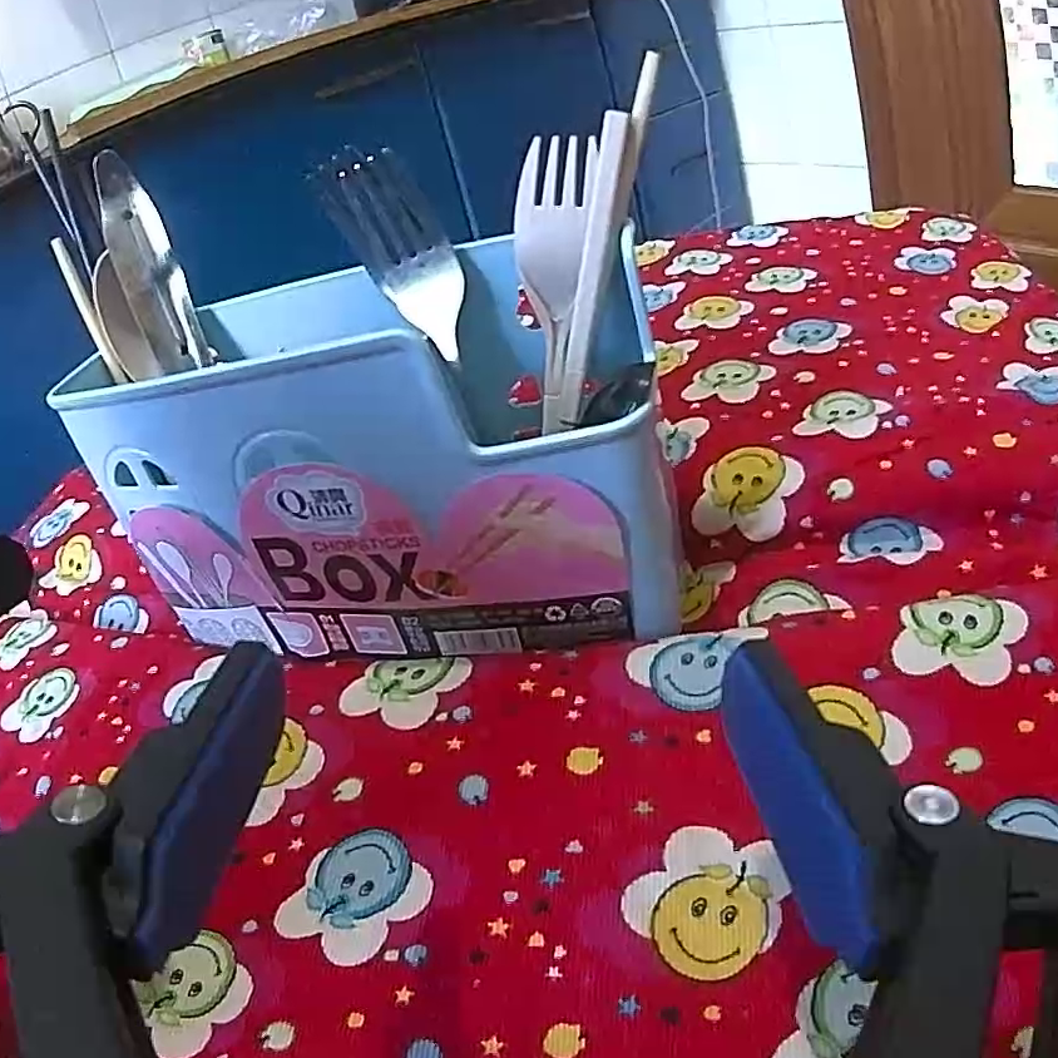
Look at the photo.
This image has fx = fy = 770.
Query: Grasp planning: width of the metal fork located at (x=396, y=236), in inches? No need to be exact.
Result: 1 inch
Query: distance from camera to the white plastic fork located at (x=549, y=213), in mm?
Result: 220 millimeters
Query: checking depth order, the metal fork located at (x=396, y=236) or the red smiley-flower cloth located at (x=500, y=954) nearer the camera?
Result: The red smiley-flower cloth
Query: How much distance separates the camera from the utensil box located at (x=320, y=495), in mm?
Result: 211 millimeters
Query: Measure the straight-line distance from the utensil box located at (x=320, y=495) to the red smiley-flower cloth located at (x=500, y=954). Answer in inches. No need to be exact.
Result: 5 inches
